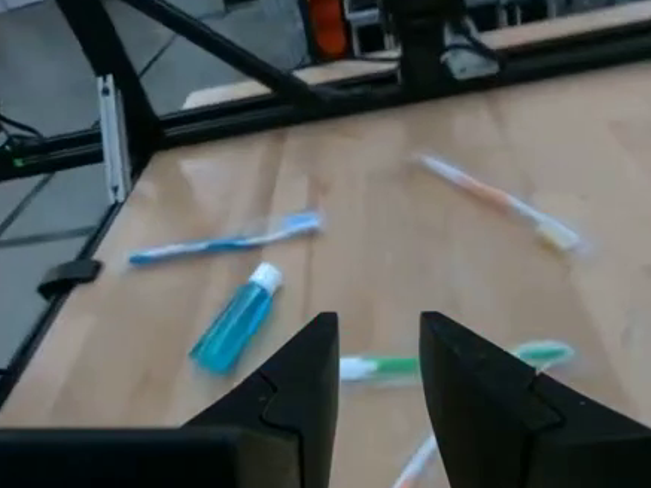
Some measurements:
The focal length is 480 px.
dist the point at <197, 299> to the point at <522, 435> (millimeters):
363
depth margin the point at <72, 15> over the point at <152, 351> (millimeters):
166
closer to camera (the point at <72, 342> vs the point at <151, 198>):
point at <72, 342>
